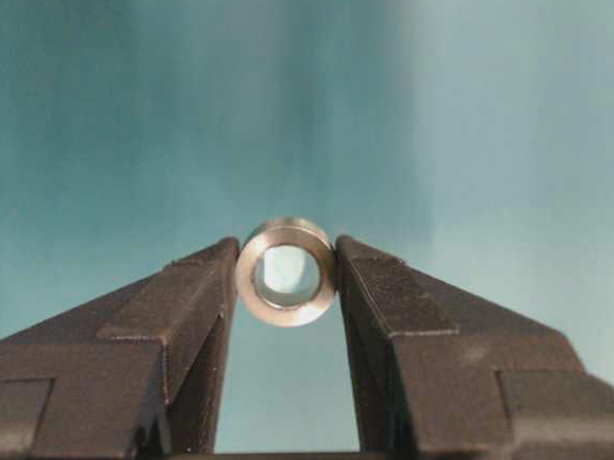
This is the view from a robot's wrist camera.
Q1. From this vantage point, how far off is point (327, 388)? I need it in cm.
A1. 19.3 centimeters

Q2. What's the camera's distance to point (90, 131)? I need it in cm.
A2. 18.3 centimeters

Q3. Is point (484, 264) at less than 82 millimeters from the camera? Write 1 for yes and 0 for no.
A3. 0

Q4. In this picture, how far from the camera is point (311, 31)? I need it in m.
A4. 0.179 meters

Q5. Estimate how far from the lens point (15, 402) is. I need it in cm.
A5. 7.1 centimeters

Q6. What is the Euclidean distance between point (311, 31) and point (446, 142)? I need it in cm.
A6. 4.8 centimeters

